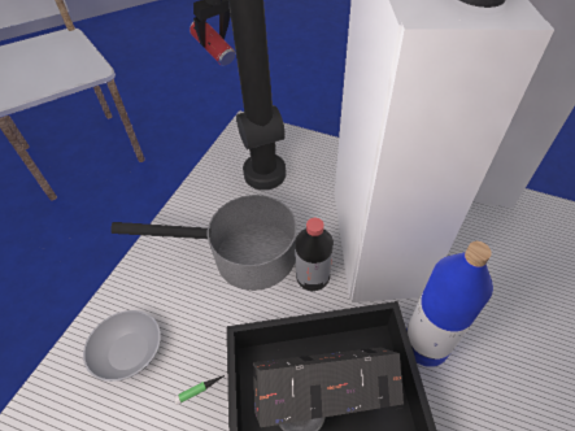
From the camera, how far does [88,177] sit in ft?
6.508

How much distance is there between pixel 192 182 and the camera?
104.5 centimetres

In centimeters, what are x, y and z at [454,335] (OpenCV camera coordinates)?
(26.0, 18.6, 64.2)

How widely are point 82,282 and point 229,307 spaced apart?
1.030 m

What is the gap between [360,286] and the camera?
0.786 metres

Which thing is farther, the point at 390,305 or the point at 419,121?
the point at 390,305

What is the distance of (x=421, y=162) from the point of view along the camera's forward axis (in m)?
0.535

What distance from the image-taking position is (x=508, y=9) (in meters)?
0.418

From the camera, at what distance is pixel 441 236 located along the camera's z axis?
0.671m

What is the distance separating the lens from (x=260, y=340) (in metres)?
0.775

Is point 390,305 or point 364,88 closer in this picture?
point 364,88

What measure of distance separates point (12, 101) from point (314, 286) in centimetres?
134.2

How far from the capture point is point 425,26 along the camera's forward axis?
39.4cm

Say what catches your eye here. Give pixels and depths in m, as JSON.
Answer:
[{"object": "bottle", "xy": [313, 256], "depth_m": 0.758}, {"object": "box", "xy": [326, 384], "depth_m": 0.599}, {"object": "can", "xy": [216, 46], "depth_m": 1.131}]

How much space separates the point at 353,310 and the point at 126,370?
39.9 centimetres

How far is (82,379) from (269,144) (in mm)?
551

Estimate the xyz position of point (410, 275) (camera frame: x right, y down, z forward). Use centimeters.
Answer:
(22.7, 11.1, 76.5)
